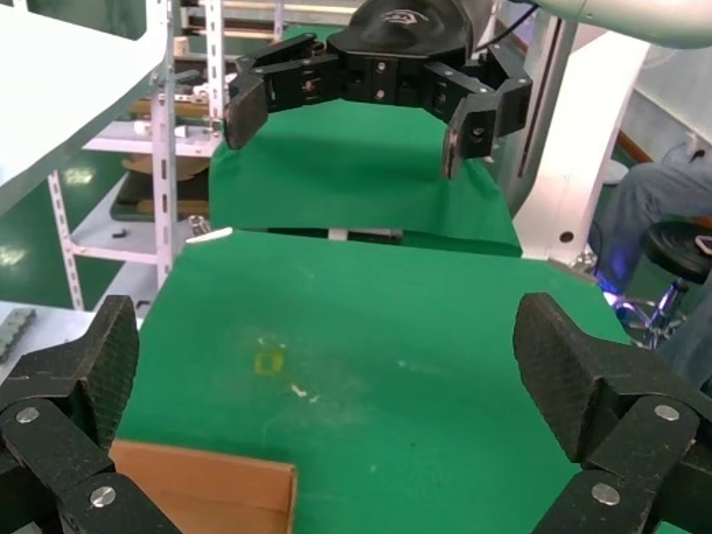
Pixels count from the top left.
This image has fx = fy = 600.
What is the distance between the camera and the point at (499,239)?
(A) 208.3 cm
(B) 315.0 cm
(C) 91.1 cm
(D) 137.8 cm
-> D
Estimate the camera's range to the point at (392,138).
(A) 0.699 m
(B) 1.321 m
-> B
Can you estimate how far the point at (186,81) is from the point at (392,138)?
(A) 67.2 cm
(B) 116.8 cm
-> A
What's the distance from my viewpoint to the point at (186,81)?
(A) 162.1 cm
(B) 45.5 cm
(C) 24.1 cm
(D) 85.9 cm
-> A
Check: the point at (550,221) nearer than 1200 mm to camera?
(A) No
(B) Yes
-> A
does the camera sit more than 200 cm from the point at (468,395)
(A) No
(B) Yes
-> A
